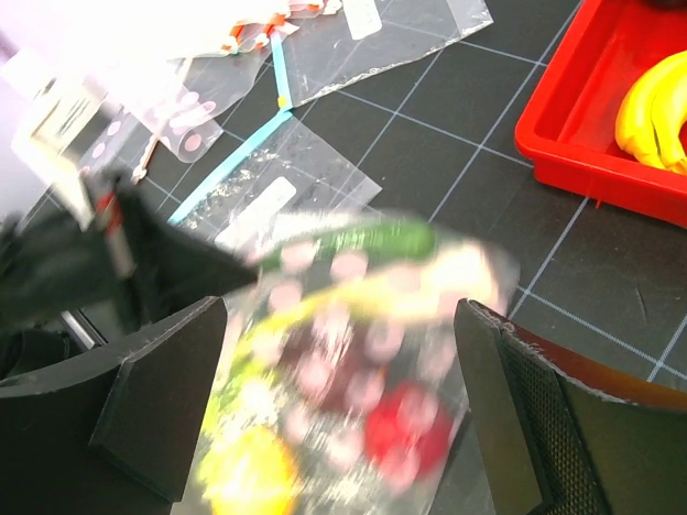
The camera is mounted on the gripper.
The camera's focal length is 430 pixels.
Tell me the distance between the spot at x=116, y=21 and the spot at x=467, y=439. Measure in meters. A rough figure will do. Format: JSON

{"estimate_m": 0.74}

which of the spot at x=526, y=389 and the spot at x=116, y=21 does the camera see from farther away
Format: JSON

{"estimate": "spot at x=116, y=21"}

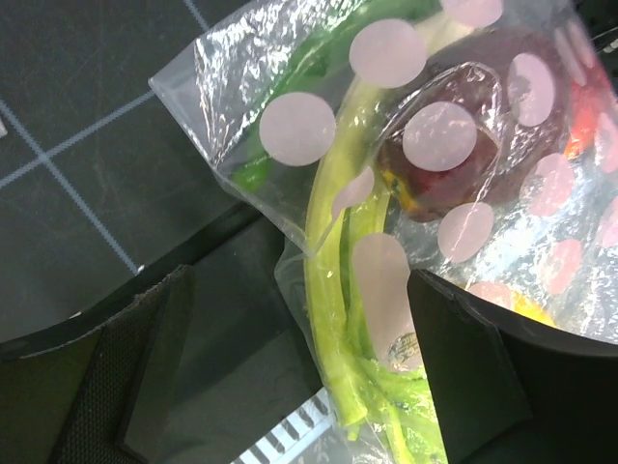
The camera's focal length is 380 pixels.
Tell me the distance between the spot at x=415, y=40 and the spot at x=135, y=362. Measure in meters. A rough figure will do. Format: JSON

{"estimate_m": 0.13}

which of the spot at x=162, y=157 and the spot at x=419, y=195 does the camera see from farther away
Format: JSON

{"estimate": "spot at x=162, y=157"}

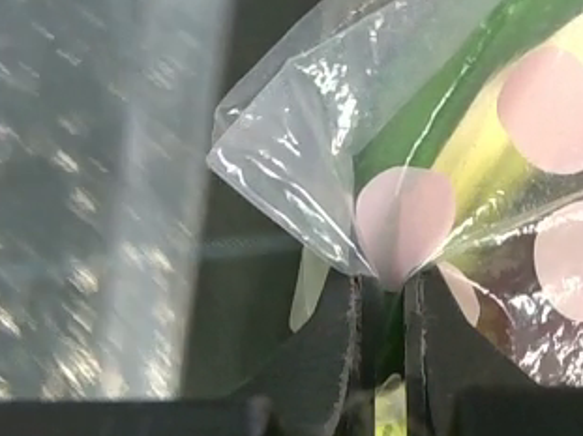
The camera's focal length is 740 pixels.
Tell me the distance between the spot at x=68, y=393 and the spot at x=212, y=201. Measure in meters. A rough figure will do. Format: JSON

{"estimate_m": 0.07}

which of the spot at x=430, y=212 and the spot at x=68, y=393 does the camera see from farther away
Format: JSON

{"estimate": "spot at x=68, y=393"}

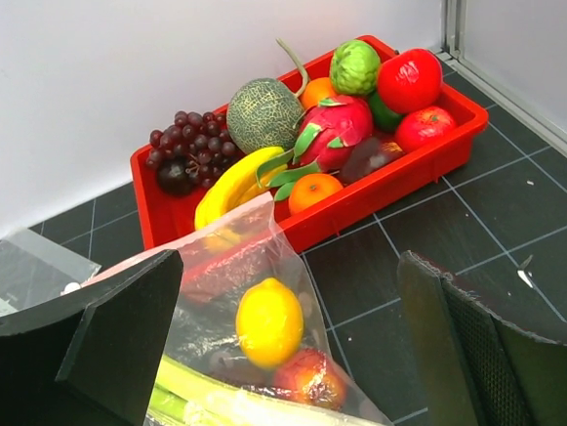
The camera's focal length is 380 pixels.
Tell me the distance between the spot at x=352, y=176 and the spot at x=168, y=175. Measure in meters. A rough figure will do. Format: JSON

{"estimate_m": 0.29}

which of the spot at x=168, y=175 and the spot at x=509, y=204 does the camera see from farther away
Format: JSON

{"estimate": "spot at x=168, y=175"}

